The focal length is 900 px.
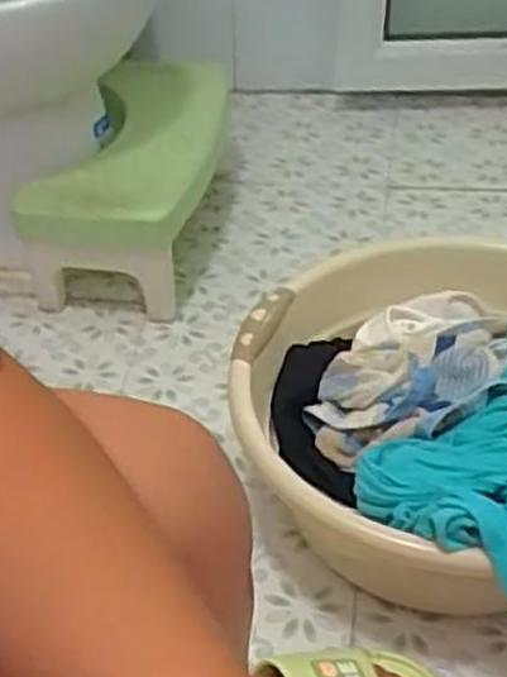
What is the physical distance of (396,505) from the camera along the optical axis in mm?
759

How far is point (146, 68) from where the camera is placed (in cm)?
147.3

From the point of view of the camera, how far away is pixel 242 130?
5.598ft

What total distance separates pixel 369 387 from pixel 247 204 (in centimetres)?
65.4

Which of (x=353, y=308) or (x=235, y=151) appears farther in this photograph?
(x=235, y=151)

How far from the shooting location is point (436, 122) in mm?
1573

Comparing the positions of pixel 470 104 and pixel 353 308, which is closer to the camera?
pixel 353 308

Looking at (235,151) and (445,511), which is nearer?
(445,511)

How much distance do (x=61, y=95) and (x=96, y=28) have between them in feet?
0.325

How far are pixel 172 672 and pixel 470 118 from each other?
1.438 m

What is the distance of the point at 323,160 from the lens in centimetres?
156.7

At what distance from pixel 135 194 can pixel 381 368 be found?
427 millimetres

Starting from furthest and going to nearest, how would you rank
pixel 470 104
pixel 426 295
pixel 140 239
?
pixel 470 104 > pixel 140 239 > pixel 426 295

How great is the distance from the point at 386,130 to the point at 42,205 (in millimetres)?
664

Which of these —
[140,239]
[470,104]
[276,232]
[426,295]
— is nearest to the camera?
[426,295]

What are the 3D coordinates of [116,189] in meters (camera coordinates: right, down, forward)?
(-0.176, -0.189, 1.167)

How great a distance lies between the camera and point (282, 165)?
1.547 meters

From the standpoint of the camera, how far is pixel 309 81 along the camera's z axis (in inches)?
66.10

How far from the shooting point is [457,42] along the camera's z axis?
1542mm

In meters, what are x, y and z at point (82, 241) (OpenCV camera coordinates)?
(-0.225, -0.127, 1.189)

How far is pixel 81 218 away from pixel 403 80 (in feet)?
2.291

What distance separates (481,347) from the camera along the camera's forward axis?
0.910m

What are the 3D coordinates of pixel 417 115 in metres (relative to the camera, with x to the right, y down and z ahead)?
(0.271, -0.366, 1.594)
